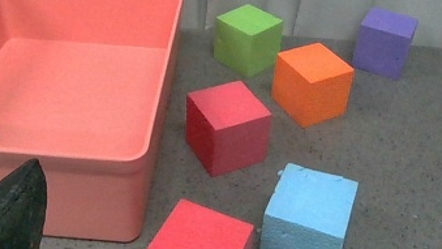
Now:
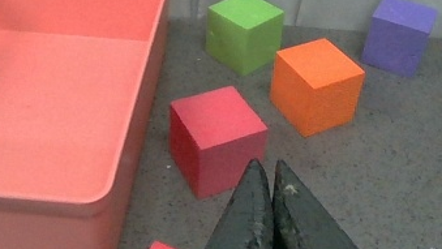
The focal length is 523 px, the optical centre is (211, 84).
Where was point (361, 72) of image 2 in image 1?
[352, 70]
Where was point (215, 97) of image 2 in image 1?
[226, 89]
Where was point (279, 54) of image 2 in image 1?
[280, 55]
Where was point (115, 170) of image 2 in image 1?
[149, 137]
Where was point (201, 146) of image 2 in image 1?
[215, 127]
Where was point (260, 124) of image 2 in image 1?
[265, 111]
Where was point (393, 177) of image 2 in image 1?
[380, 160]
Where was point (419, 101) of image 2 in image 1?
[403, 98]
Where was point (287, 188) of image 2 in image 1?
on the gripper
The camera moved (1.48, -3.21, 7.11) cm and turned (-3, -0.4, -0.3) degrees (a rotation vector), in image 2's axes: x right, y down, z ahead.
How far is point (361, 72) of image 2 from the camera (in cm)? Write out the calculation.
In image 1: (352, 70)
Lens distortion: small
Corrected for the turn = (352, 70) rotated by (3, 0.4, 0.3) degrees = (356, 43)
Shift in y = 43 − 72 = -29 px
Pixels from centre = 43 − 84 = -41 px
Depth = (focal length × move down − pixels from centre × move ahead) ÷ shift = (523 × (-3.21) − (-41) × 7.11) ÷ (-29) = (-1678.83 − (-291.51)) ÷ (-29) = -1387.32 ÷ (-29) = 47.8 cm
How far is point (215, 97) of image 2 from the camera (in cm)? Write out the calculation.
In image 1: (226, 89)
Lens distortion: small
Corrected for the turn = (226, 89) rotated by (3, 0.4, 0.3) degrees = (230, 62)
Shift in y = 62 − 97 = -35 px
Pixels from centre = 62 − 84 = -22 px
Depth = (focal length × move down − pixels from centre × move ahead) ÷ shift = (523 × (-3.21) − (-22) × 7.11) ÷ (-35) = (-1678.83 − (-156.42)) ÷ (-35) = -1522.41 ÷ (-35) = 43.5 cm
